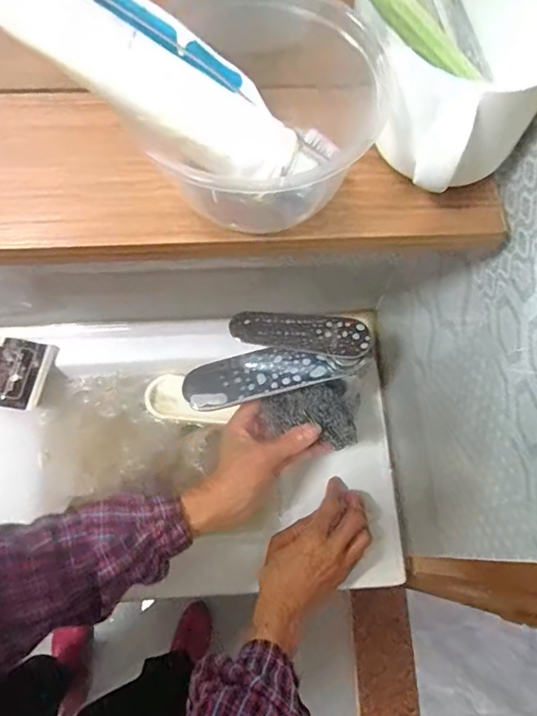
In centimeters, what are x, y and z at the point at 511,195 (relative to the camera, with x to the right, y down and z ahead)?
(13.4, -8.9, 26.5)

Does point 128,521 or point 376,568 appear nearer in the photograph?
point 128,521

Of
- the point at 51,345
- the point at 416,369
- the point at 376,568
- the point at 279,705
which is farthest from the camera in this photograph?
the point at 51,345

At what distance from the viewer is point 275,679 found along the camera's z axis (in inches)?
14.85

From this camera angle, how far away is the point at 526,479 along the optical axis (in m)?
0.264

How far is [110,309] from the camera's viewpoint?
58.7 cm

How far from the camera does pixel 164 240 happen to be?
25.0 cm

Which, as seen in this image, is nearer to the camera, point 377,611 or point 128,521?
point 128,521

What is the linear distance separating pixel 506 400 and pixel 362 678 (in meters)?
1.077

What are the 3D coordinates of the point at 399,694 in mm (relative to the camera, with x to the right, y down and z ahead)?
(292, 748, 1046)

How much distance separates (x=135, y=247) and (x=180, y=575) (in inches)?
14.30

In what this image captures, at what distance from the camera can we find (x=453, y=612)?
1179 mm

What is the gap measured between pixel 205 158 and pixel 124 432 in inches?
17.10

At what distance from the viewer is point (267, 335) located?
40.5cm

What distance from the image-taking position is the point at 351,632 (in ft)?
3.772

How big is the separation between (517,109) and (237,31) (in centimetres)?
16.5

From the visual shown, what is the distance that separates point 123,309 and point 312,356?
27.2cm

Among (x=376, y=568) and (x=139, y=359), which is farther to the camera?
(x=139, y=359)

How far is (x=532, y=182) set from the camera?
9.72 inches

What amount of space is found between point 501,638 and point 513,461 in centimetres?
112.0

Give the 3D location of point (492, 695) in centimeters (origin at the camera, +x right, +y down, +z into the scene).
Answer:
(50.8, 76.7, 106.2)

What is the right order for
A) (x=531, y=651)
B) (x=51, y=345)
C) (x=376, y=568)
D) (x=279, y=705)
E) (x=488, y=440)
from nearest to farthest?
1. (x=488, y=440)
2. (x=279, y=705)
3. (x=376, y=568)
4. (x=51, y=345)
5. (x=531, y=651)

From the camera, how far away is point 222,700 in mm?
360
